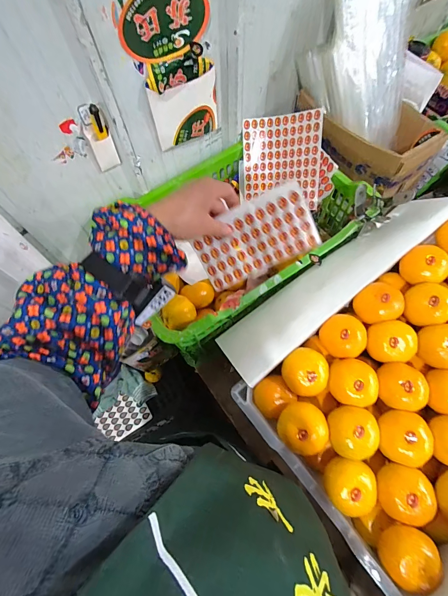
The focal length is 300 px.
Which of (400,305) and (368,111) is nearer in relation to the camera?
(400,305)

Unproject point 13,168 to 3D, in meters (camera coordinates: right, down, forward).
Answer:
(-0.305, -0.188, 0.428)

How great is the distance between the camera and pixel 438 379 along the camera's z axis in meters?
0.41

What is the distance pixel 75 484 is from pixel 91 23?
479 millimetres

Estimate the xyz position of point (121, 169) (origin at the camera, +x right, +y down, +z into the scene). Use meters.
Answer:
(-0.185, -0.234, 0.534)

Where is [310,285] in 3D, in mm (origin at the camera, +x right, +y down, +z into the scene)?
(150, -22, 509)

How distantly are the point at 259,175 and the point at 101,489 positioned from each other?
62.7cm

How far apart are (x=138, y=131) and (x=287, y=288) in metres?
0.37

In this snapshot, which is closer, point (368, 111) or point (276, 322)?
point (276, 322)

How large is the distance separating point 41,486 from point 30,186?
0.46 metres

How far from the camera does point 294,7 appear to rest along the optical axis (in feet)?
1.61

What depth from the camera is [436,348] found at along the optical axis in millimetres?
412

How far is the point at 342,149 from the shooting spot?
599 millimetres

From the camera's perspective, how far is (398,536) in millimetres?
360

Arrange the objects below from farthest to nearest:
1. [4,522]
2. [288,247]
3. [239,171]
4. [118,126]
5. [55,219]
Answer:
[239,171] → [55,219] → [118,126] → [288,247] → [4,522]

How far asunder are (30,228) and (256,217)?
15.17 inches

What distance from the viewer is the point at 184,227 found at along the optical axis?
1.105 ft

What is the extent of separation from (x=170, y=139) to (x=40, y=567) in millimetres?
574

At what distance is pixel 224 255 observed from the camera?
422 millimetres

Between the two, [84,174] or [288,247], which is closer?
[288,247]

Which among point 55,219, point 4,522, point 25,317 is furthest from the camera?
point 55,219

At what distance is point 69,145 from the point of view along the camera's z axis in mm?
449

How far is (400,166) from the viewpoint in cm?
53.9
